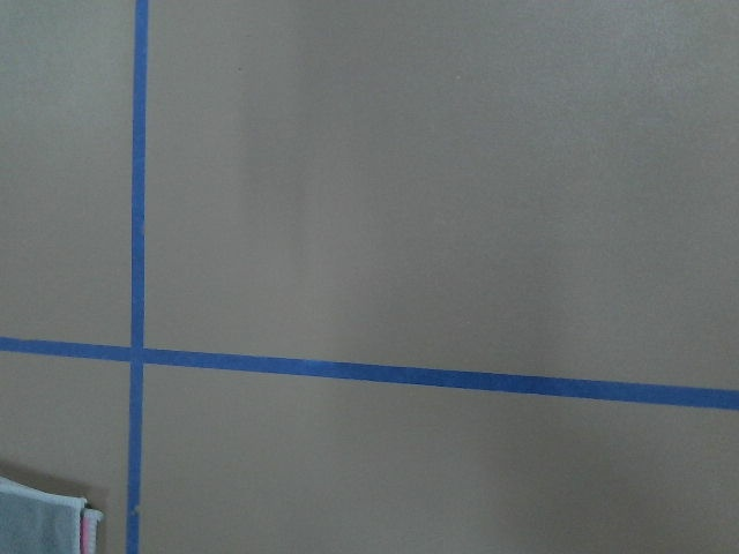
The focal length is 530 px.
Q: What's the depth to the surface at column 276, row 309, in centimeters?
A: 33.3 cm
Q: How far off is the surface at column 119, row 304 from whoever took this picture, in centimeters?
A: 36.2 cm
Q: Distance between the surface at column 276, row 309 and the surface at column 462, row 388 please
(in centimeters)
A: 12.3 cm
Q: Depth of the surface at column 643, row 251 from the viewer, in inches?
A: 11.0 in
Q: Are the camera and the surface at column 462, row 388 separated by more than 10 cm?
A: Yes
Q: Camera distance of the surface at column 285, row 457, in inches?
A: 13.0 in
